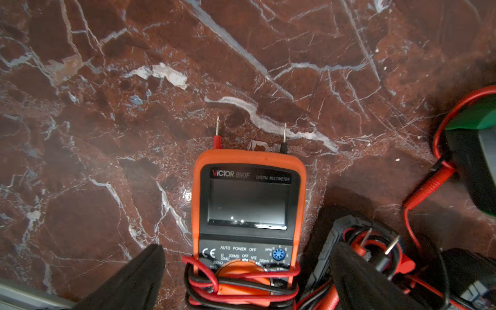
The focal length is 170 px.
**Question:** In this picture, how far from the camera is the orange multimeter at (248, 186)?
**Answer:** Roughly 12.2 centimetres.

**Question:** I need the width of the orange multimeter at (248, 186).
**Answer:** Probably around 8.0 centimetres.

